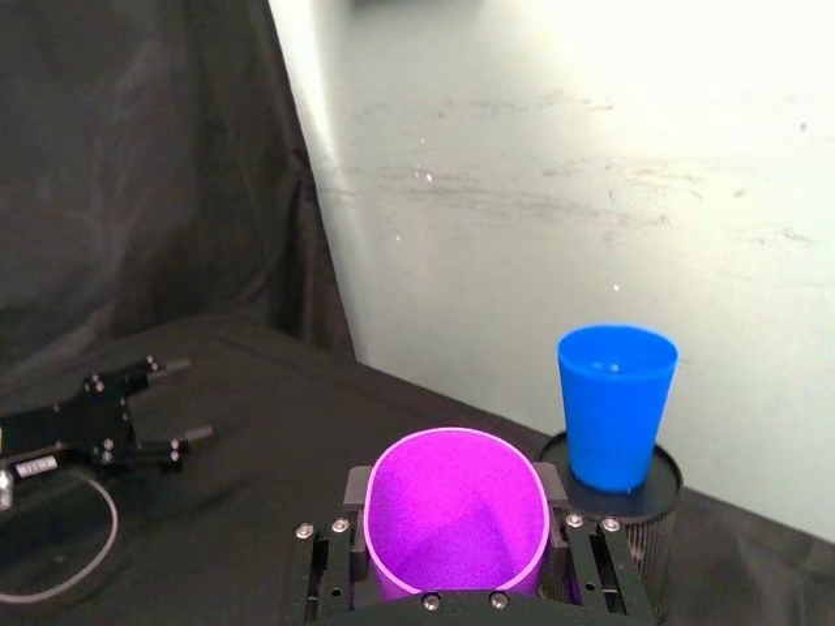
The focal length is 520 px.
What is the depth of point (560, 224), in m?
0.726
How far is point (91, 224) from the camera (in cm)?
73.1
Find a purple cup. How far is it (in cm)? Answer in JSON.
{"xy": [457, 505], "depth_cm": 16.8}
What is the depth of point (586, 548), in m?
0.131
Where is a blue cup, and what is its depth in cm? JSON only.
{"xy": [595, 374], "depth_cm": 25.9}
